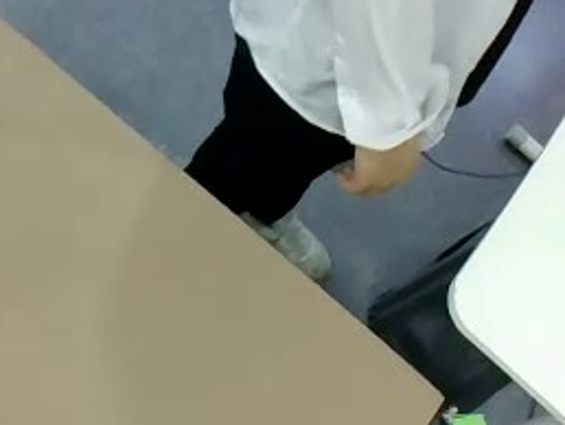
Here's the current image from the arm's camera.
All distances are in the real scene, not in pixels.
Work out how far point 377,23 is from point 202,90. A rough figure will do.
Answer:
133 cm.
Work out how far point 482,222 is from point 404,244. A rough figure will do.
Answer:
25 cm.
Work out how far point 478,327 is from point 414,7. A rough figure will do.
Answer:
40 cm.
